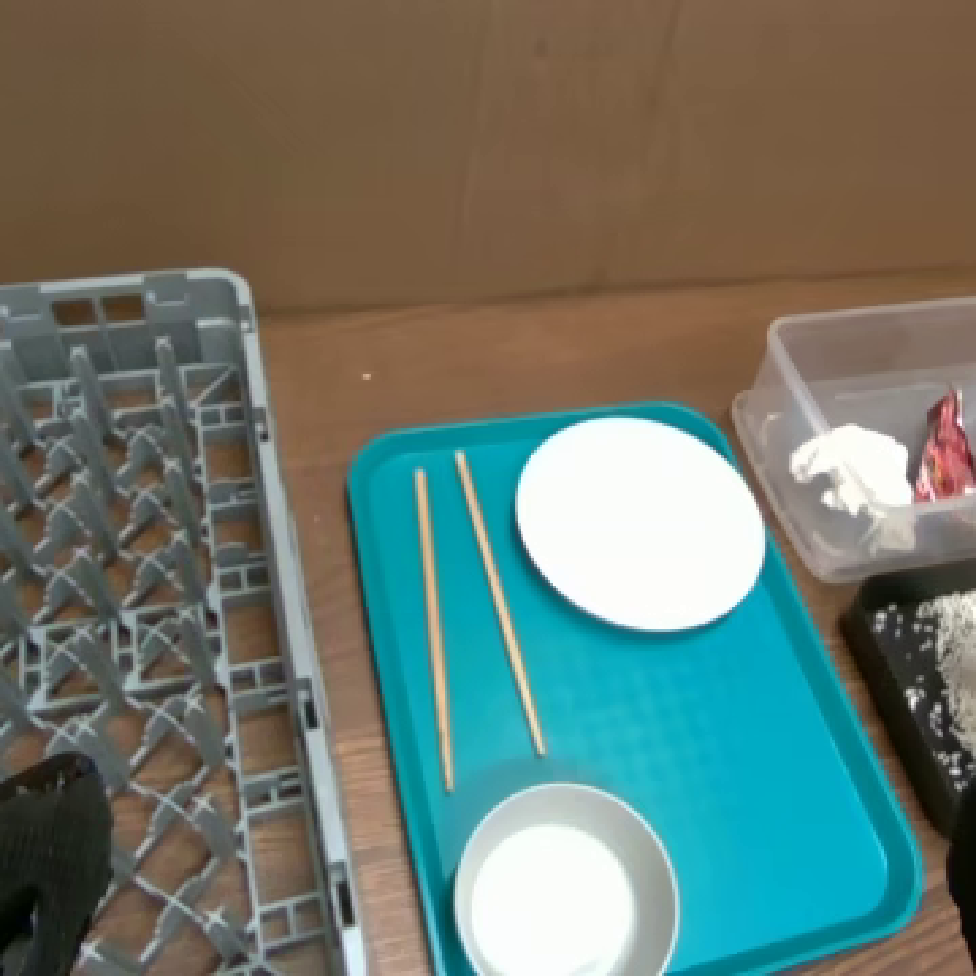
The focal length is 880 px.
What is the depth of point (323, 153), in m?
0.638
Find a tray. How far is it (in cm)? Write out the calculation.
Pixel: (703, 722)
Edge pixels: (391, 735), (829, 657)
Span in the image = sqrt((829 - 391)**2 + (735 - 657)**2) = 445 px
Physical span ~ 30.3 cm
Distance = focal length * physical span / span in the image = 880 * 30.3 / 445 = 59.9 cm
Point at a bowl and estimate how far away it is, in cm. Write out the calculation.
Pixel: (565, 885)
Edge pixels: (456, 879), (673, 879)
Span in the image = 673 - 456 = 217 px
Physical span ~ 11.9 cm
Distance = focal length * physical span / span in the image = 880 * 11.9 / 217 = 48.3 cm
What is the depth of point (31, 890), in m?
0.081
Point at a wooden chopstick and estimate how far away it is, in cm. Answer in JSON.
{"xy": [527, 703], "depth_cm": 57.0}
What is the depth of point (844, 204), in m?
0.810
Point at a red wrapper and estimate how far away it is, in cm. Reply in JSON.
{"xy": [950, 451], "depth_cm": 71.8}
